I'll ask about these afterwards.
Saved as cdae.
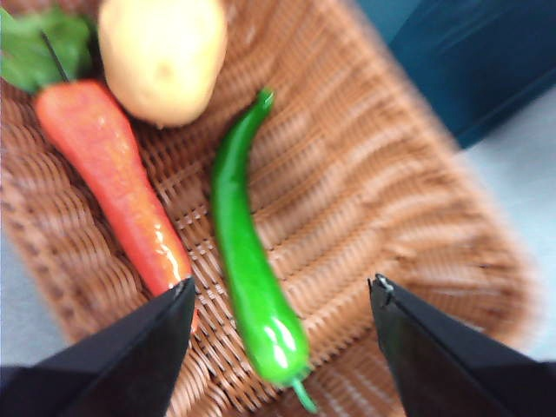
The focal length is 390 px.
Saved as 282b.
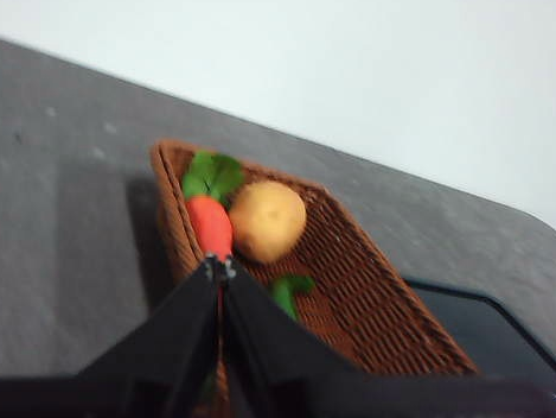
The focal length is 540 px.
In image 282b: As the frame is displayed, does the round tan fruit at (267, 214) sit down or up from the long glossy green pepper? up
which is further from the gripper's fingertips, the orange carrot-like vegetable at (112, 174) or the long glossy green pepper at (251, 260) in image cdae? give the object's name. orange carrot-like vegetable
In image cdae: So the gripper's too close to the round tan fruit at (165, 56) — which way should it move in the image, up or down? down
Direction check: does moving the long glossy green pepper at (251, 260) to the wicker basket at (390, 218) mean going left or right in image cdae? right
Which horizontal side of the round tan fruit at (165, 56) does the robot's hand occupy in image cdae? right
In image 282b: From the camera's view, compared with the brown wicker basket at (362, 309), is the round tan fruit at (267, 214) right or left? left
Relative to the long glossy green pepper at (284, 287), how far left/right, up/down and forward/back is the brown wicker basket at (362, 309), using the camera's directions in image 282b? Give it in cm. 6.3 right; 2.1 down; 2.1 forward
